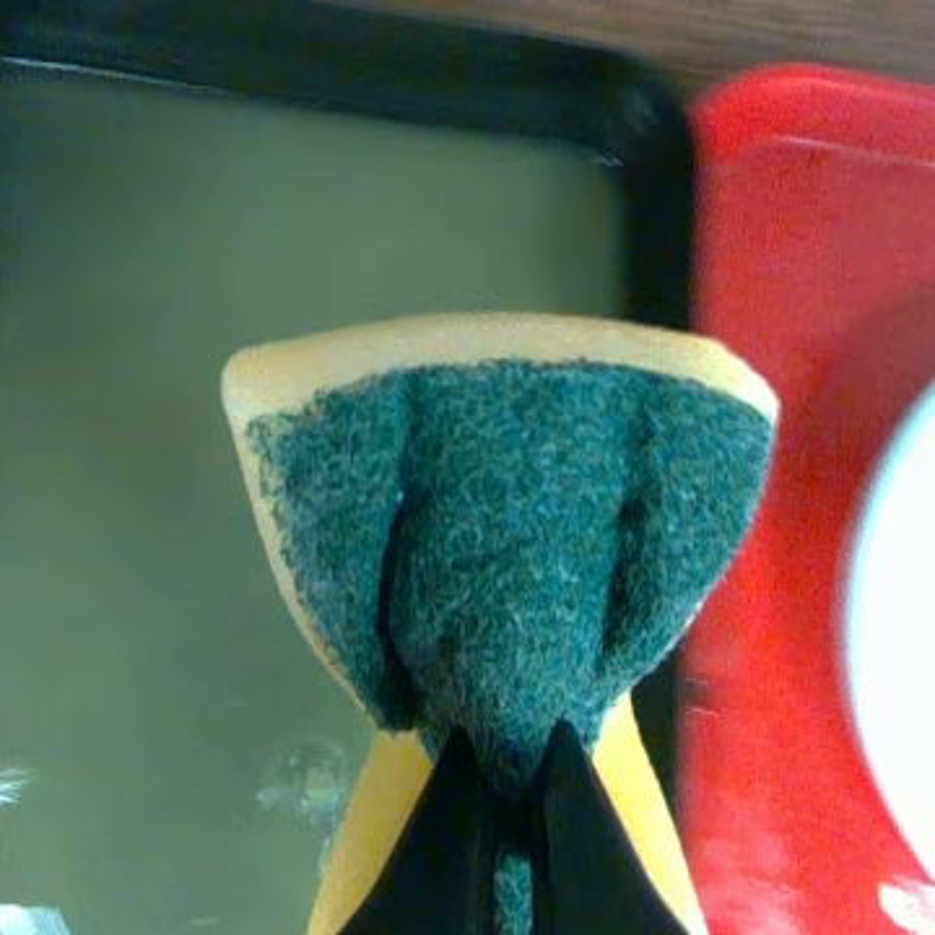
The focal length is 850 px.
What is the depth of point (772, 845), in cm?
22.7
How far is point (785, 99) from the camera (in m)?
0.238
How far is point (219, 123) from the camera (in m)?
0.213
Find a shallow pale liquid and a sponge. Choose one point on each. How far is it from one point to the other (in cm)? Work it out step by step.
Shallow pale liquid: at (107, 744), depth ≈ 19.7 cm
Sponge: at (505, 463), depth ≈ 8.5 cm
Gap across the image ≈ 11.6 cm
Depth gap = 19.7 - 8.5 = 11.2 cm
Total distance = √(gap across the image² + depth gap²) = √(11.6² + 11.2²) = 16.1 cm
